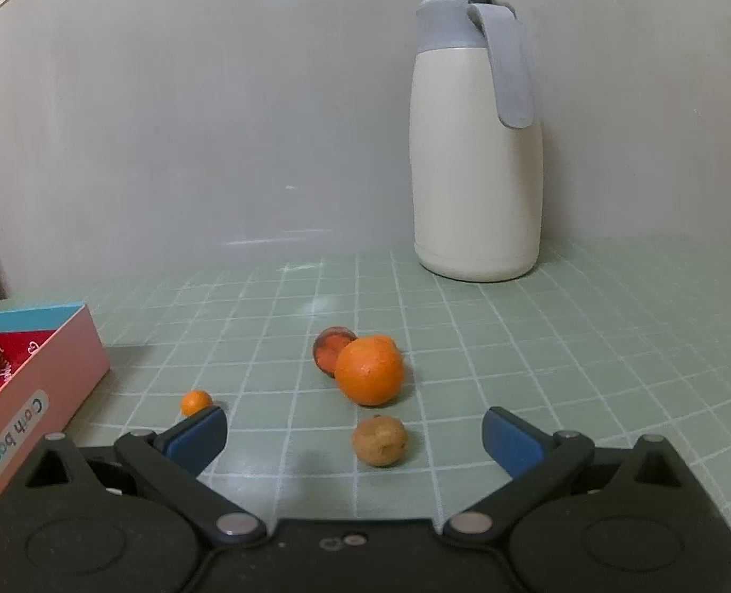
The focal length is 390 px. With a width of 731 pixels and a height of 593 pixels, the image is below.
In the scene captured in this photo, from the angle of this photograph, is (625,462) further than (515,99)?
No

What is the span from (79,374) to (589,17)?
64.6 cm

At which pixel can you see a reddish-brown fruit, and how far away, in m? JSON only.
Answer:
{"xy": [331, 348], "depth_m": 0.236}

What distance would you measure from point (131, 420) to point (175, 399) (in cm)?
3.4

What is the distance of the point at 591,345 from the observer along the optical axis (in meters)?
0.250

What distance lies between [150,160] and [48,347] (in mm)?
322

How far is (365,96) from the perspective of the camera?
1.329ft

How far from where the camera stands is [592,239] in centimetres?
44.7

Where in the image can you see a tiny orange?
[197, 402]

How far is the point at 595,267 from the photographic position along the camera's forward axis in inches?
14.56

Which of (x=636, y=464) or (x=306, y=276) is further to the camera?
(x=306, y=276)

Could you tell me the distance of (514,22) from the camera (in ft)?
0.751

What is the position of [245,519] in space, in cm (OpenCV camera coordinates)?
(-1.9, 3.6, 5.5)

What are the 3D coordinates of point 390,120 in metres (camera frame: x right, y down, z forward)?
(0.029, -0.199, 0.416)

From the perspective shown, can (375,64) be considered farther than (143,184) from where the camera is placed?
No

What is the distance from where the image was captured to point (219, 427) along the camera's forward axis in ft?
0.387

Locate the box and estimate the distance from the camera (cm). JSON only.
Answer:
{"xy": [19, 408], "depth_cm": 16.0}

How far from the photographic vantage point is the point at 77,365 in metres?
0.227

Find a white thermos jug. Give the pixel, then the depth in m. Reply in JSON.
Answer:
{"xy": [478, 168], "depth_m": 0.308}

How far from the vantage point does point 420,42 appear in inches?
12.05

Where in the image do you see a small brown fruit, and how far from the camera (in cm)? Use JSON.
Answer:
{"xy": [381, 440], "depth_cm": 16.6}

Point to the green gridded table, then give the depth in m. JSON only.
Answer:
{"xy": [578, 355], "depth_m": 0.243}

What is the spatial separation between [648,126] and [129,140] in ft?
2.251
